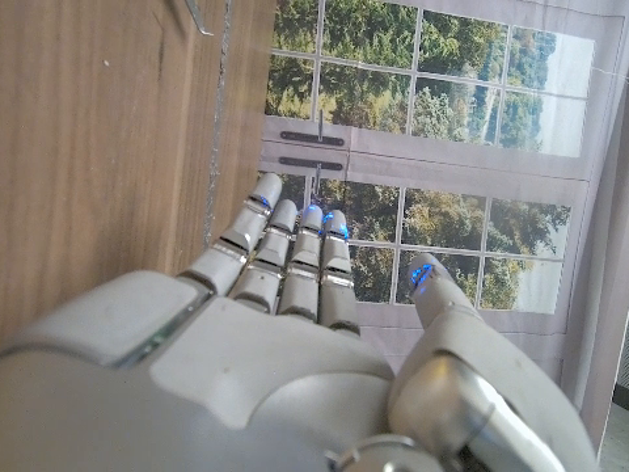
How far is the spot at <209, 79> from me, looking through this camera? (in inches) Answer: It's 11.6 in away.
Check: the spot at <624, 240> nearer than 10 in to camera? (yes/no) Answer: No.
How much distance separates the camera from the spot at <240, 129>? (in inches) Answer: Looks like 16.6 in.
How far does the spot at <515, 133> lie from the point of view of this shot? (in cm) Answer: It's roughly 59.6 cm from the lens.
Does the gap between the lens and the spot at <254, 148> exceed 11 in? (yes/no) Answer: Yes.
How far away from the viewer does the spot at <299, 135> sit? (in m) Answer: 0.590 m, roughly.
